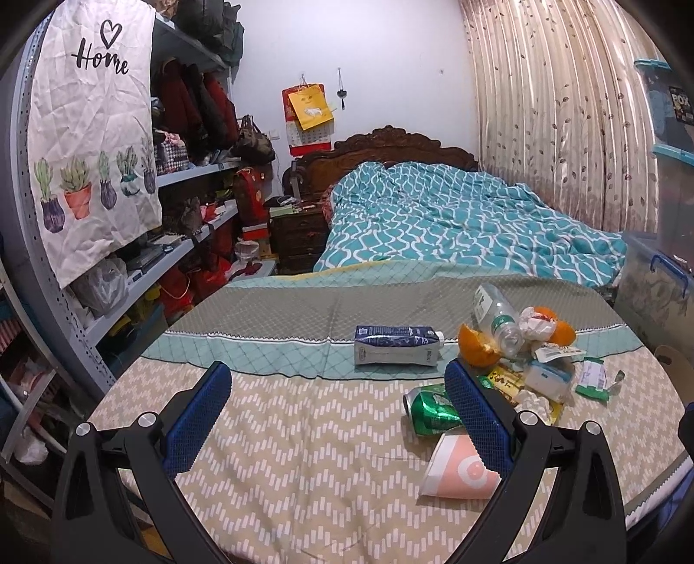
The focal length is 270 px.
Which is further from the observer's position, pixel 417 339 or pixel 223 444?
pixel 417 339

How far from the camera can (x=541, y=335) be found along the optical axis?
0.31 meters

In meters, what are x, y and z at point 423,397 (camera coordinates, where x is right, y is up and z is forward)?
(0.089, -0.114, 0.263)

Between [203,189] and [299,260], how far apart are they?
3.061ft

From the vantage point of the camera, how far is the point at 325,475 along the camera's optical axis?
0.793 feet

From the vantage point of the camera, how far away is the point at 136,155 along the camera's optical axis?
0.68 meters

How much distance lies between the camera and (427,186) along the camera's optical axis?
1813 mm

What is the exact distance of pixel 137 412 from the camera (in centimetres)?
30.6

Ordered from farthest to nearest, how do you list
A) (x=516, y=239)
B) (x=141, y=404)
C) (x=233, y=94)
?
(x=233, y=94) → (x=516, y=239) → (x=141, y=404)

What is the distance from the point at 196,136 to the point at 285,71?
3.909 ft

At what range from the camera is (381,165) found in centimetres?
208.2

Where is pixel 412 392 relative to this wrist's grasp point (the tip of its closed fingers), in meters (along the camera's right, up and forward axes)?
(0.081, -0.078, 0.147)

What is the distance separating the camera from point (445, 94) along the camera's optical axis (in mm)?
1858

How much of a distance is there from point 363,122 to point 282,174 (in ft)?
2.84

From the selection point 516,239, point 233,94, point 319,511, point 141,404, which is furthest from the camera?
point 233,94

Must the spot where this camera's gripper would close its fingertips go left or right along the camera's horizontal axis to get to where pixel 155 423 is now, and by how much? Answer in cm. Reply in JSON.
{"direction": "left", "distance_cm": 5.6}

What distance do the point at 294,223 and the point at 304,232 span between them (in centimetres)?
10.3

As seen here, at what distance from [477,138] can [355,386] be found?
2692mm

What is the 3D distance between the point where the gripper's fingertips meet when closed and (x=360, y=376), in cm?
25.9

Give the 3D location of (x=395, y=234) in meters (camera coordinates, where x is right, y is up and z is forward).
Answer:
(0.223, 0.235, 1.064)

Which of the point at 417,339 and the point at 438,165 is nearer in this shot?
the point at 417,339

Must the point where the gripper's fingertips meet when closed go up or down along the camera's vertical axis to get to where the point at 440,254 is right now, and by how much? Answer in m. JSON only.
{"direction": "up", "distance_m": 0.144}

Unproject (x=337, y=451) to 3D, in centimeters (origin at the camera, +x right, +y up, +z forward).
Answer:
(-0.4, -18.4, 26.9)

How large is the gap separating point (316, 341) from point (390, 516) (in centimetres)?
31.1

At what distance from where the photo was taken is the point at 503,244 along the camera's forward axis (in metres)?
0.81

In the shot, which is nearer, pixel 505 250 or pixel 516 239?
pixel 505 250

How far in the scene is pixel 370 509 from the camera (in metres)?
0.20
